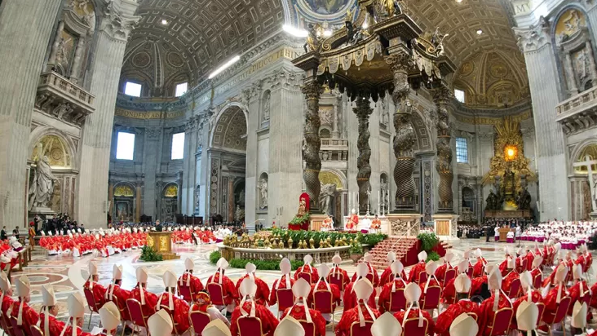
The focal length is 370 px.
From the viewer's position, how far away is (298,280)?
386 centimetres

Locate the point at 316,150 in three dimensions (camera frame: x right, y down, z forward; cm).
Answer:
(72, -63, 1369)

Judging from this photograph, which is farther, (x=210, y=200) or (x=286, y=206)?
(x=210, y=200)

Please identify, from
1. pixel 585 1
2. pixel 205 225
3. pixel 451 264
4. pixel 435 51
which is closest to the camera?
pixel 451 264

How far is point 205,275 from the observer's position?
966cm

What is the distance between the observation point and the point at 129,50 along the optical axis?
3735 cm

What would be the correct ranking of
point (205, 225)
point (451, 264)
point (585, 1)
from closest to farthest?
point (451, 264) → point (585, 1) → point (205, 225)

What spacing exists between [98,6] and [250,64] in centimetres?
1111

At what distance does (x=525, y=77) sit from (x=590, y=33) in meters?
17.6

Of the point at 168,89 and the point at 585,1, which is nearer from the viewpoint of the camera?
the point at 585,1

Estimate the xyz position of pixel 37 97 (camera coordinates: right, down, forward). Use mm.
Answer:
(-11353, -3035, 17313)

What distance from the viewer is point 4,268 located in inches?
314

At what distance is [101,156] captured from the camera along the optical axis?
20.7 metres

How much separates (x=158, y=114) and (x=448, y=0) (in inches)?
1157

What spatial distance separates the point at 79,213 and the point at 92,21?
388 inches

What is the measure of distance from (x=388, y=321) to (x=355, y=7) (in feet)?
88.9

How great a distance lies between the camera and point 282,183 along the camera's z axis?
24.7 metres

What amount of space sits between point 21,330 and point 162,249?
32.4 ft

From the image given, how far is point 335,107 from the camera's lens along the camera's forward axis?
1020 inches

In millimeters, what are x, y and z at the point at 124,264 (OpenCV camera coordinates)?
(-5533, 3121, 12119)

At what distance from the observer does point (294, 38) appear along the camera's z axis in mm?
26423

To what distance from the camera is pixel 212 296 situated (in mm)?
5452
